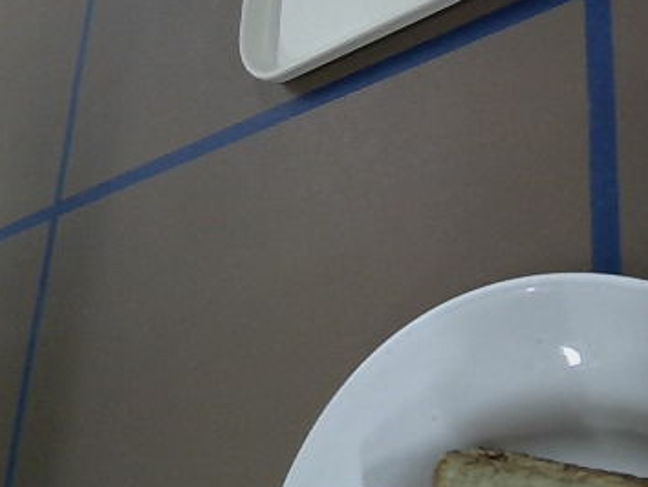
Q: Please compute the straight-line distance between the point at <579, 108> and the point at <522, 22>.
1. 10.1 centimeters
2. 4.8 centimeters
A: 2
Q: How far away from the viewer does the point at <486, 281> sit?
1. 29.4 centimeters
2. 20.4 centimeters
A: 1
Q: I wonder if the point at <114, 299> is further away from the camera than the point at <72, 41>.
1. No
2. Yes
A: 1
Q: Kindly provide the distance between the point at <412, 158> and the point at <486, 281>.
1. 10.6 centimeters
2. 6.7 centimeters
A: 2
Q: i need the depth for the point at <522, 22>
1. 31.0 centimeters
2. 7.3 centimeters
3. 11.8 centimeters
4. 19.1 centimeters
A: 1
